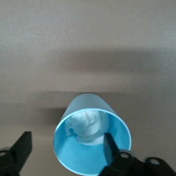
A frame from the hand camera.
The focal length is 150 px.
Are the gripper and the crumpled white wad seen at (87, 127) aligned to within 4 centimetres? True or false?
True
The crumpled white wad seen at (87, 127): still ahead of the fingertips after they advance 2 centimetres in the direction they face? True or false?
True
